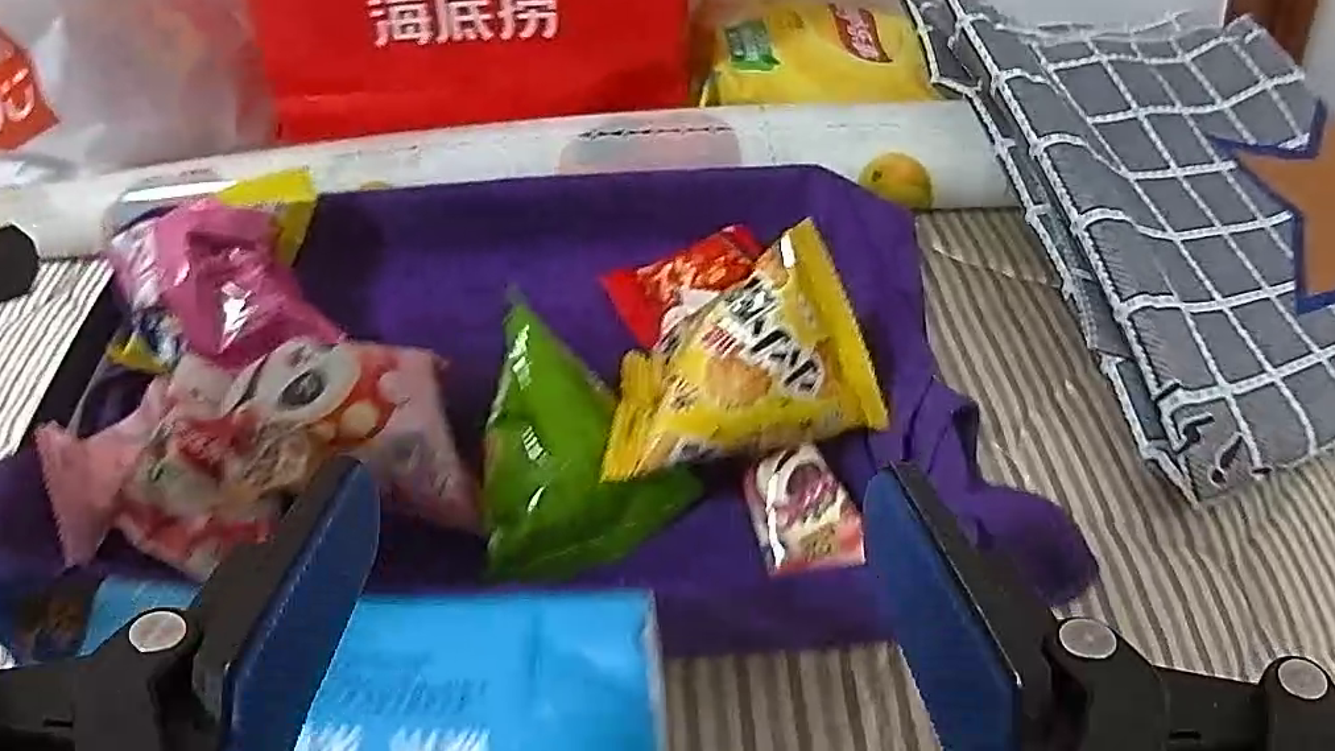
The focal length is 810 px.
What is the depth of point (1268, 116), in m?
0.362
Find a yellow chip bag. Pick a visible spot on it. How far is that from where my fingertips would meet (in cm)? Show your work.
Where the fingertips would meet: at (626, 484), depth ≈ 12.9 cm
Yellow chip bag: at (768, 371), depth ≈ 22.5 cm
Ahead = object depth - fingertip depth = 22.5 - 12.9 = 9.6 cm
Right of the fingertips ≈ 4.1 cm
Down from the fingertips ≈ -0.5 cm
Straight-line distance = sqrt(ahead^2 + right^2 + down^2) = sqrt(9.6^2 + 4.1^2 + (-0.5)^2) = 10.5 cm
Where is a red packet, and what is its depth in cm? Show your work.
Pixel: (657, 293)
Opposite edges: (622, 316), (750, 232)
Size in the image = sqrt((750 - 622)^2 + (316 - 232)^2) = 153 px
Real size ≈ 6.4 cm
Distance = focal length * real size / size in the image = 810 * 6.4 / 153 = 33.9 cm
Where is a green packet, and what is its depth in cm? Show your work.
Pixel: (554, 519)
Opposite edges: (484, 518), (611, 393)
Size in the image = sqrt((611 - 484)^2 + (518 - 393)^2) = 178 px
Real size ≈ 5.4 cm
Distance = focal length * real size / size in the image = 810 * 5.4 / 178 = 24.6 cm
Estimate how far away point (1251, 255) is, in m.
0.307
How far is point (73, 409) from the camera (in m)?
0.269
